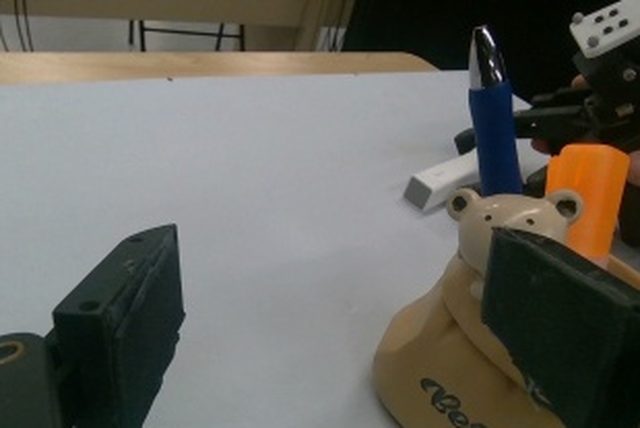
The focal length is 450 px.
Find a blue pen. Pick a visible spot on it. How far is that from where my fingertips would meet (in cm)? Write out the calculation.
Where the fingertips would meet: at (326, 256), depth ≈ 11.2 cm
Blue pen: at (494, 118), depth ≈ 13.0 cm
Ahead = object depth - fingertip depth = 13.0 - 11.2 = 1.8 cm
Right of the fingertips ≈ 5.1 cm
Down from the fingertips ≈ -4.0 cm
Straight-line distance = sqrt(ahead^2 + right^2 + down^2) = sqrt(1.8^2 + 5.1^2 + (-4.0)^2) = 6.7 cm
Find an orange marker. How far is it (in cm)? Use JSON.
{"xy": [595, 191], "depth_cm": 14.3}
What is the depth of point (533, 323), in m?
0.082
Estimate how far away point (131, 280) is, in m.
0.076
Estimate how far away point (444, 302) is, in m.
0.151
